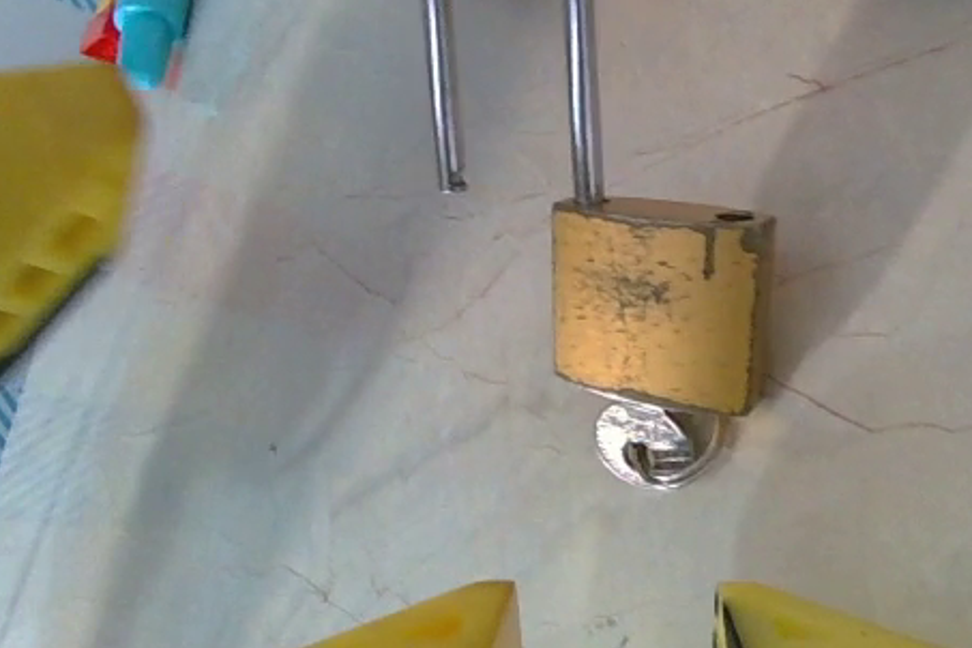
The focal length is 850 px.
Input: How far are you from the small brass padlock seen at (661, 282)? Measure from the fingertips. Answer in centimetres.
Output: 4.1
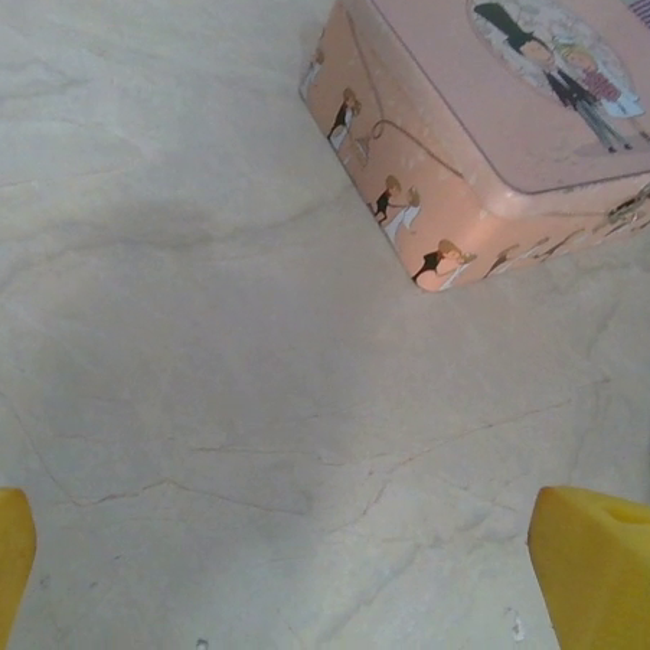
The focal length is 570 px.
Input: How far are you from the pink tin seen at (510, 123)? Measure from the fingertips. Answer in centimetres.
Output: 25.4
